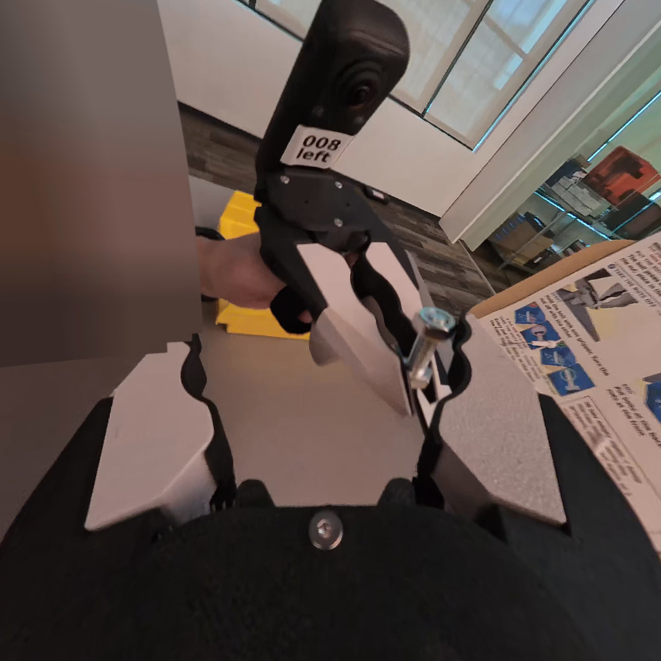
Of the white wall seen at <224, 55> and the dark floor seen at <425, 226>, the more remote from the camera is the dark floor.
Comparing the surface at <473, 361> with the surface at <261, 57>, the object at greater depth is the surface at <261, 57>.
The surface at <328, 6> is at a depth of 11 centimeters.
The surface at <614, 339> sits 32 centimeters from the camera.
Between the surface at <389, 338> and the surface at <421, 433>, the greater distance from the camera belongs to the surface at <421, 433>.
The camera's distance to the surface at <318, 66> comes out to 13 centimeters.
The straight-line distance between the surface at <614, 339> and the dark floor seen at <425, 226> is 319 centimeters.
